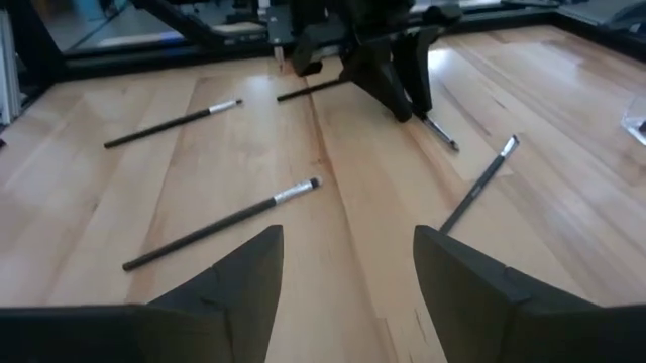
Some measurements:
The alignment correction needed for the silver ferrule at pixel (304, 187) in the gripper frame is 2.3 centimeters to the left and 3.4 centimeters down.
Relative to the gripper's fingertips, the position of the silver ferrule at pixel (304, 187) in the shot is higher.
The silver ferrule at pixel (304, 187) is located 14.1 centimeters from the end effector's fingertips.
